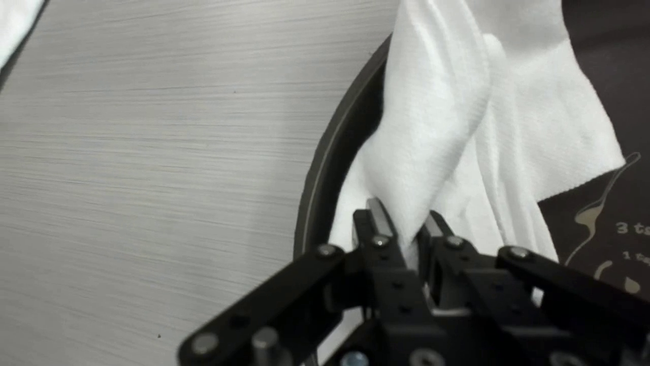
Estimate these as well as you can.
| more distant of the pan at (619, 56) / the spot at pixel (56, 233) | The spot at pixel (56, 233) |
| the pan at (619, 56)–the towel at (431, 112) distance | 11 cm |
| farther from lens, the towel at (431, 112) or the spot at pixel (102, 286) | The spot at pixel (102, 286) |
